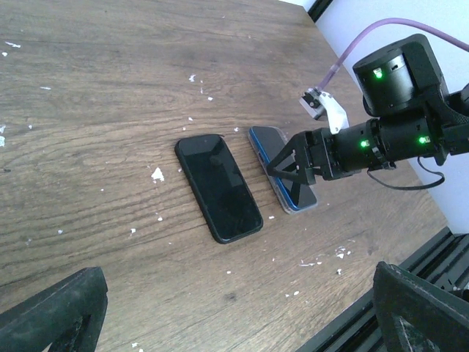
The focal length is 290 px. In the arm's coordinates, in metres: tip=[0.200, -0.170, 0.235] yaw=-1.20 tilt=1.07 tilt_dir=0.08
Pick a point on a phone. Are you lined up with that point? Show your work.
Phone: pixel (266, 138)
Going straight down, the gripper lands at: (127, 333)
Offset right in the picture ≈ 0.159 m
Offset up in the picture ≈ 0.280 m
Picture right, in the arm's axes = (cos(yaw), sin(yaw)) = (cos(-1.20), sin(-1.20)) = (0.362, -0.932)
Picture up, in the arm's axes = (-sin(yaw), cos(yaw)) = (0.932, 0.362)
Move = offset right · picture right + offset up · picture up = 0.159 · (0.362, -0.932) + 0.280 · (0.932, 0.362) = (0.319, -0.047) m
New position = tip + move = (0.200, -0.170) + (0.319, -0.047) = (0.519, -0.217) m
Distance to move = √(0.319² + (-0.047)²) = 0.322 m
Lined up (within 0.02 m)? 0.322 ≥ 0.02, so no
